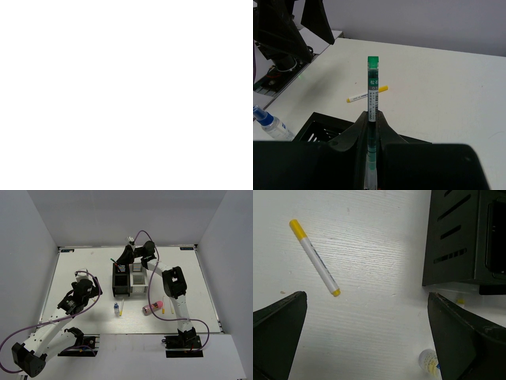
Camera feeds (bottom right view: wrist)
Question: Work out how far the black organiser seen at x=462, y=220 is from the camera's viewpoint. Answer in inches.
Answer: Roughly 9.8 in from the viewpoint.

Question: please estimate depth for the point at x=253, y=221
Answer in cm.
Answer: 29.5 cm or so.

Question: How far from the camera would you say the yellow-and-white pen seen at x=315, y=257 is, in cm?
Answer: Maybe 30.5 cm.

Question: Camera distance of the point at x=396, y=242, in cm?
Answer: 33.6 cm, roughly.

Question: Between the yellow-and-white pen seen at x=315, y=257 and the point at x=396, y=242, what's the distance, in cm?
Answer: Around 12.3 cm.

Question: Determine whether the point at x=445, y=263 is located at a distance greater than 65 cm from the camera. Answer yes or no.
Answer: no

